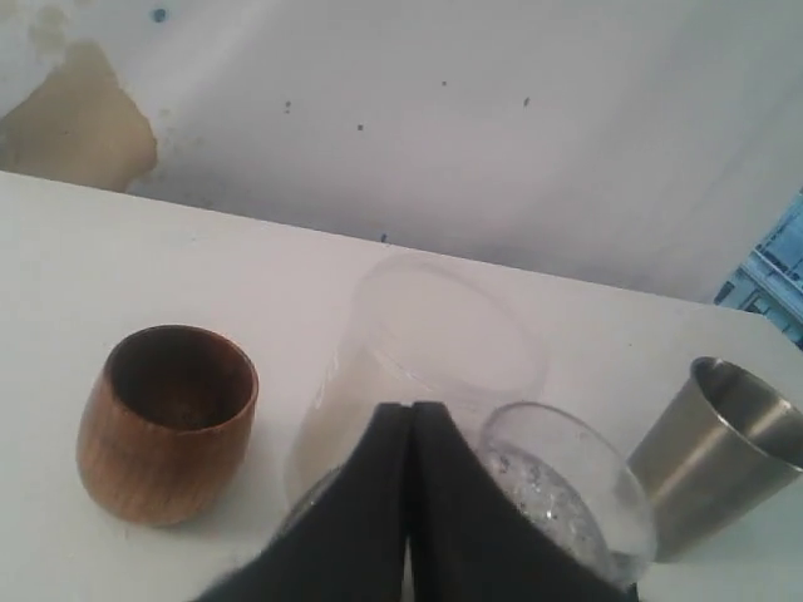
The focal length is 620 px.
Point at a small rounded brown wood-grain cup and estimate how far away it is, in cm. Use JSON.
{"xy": [168, 414], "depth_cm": 31.5}
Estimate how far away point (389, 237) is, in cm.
66.4
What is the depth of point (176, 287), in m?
0.441
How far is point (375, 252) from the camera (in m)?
0.601
